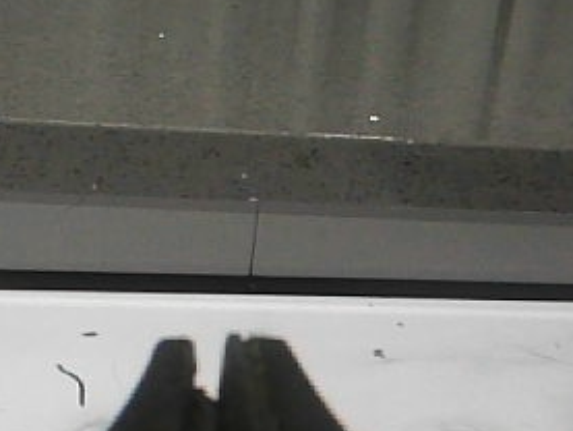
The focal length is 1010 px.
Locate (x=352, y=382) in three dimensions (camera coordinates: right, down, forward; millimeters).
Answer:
(32, 80, 496)

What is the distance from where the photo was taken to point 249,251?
56.7cm

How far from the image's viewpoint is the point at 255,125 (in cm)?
53.4

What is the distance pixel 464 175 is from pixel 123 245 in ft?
0.620

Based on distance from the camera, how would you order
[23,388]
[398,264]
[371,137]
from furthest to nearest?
[398,264], [371,137], [23,388]

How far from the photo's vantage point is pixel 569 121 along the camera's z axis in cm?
60.1

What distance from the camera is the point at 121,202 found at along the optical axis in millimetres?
533

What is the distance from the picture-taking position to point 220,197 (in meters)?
0.535

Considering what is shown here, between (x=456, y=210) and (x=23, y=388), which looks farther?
(x=456, y=210)

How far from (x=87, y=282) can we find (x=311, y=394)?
18.30 inches

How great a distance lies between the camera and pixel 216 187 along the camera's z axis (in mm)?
533

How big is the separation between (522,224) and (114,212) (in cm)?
23.1

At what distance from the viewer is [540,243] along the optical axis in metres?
0.596

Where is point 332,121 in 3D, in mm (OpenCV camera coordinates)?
(25, -51, 551)

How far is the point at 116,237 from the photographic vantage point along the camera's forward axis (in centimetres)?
54.8

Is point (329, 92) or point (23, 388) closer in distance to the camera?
point (23, 388)

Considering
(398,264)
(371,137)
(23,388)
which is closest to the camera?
(23,388)

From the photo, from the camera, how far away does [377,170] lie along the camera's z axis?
0.544m

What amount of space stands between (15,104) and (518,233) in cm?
29.0

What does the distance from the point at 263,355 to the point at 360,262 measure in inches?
18.51

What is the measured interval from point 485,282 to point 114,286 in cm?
21.5

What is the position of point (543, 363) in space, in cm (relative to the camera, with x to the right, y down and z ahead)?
(13.2, 7.6, 53.7)
